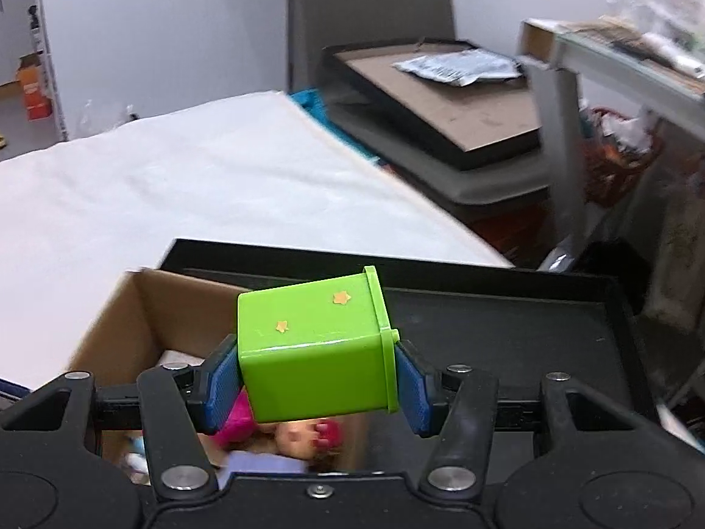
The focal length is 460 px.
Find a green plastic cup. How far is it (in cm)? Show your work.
Location: (316, 351)
Opposite edges: (238, 351), (398, 337)
Size in the image = √((398 − 238)² + (351 − 337)²) = 161 px
Physical size ≈ 4.4 cm
Depth = focal length × physical size / size in the image = 460 × 4.4 / 161 = 12.6 cm
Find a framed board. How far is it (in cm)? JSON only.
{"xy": [446, 103], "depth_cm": 74.6}
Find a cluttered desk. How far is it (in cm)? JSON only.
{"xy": [673, 66], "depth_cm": 28.6}
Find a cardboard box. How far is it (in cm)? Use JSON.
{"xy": [136, 316], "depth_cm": 27.6}
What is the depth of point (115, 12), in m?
1.308
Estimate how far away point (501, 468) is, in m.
0.265
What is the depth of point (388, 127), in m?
0.731
